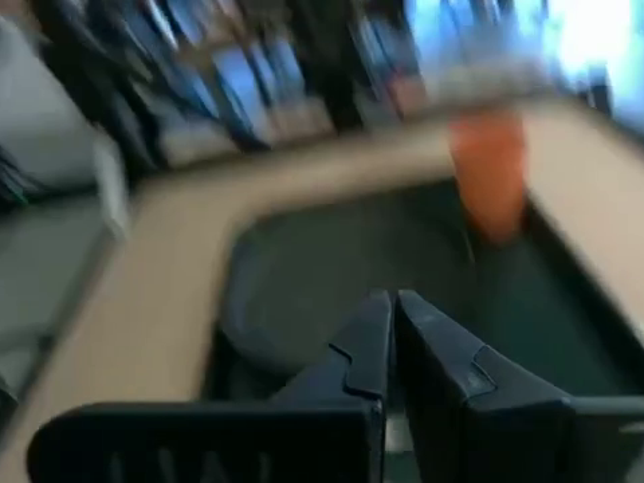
the spot at pixel (380,273) depth	393 mm
true distance the spot at pixel (389,262) to the spot at pixel (380,273)	16 mm
distant one of the spot at pixel (274,277), the spot at pixel (298,334)	The spot at pixel (274,277)
